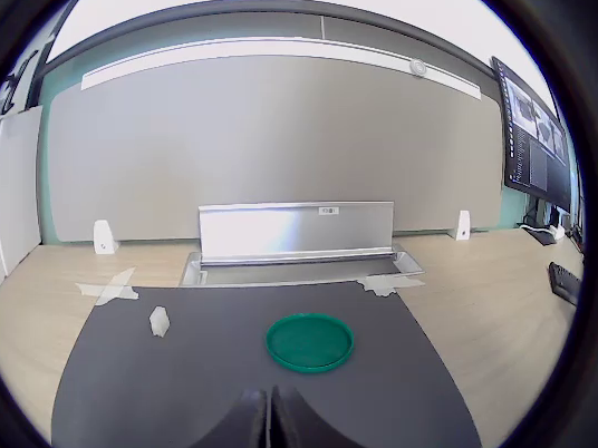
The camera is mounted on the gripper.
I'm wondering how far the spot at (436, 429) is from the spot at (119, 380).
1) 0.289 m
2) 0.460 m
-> 1)
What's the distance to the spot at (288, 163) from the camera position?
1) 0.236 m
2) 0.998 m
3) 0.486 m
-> 3)
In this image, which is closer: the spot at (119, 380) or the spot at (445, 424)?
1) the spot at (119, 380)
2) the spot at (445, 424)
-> 2)
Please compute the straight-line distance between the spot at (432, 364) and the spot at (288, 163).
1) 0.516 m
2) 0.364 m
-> 2)
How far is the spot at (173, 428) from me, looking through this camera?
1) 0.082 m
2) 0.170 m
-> 2)
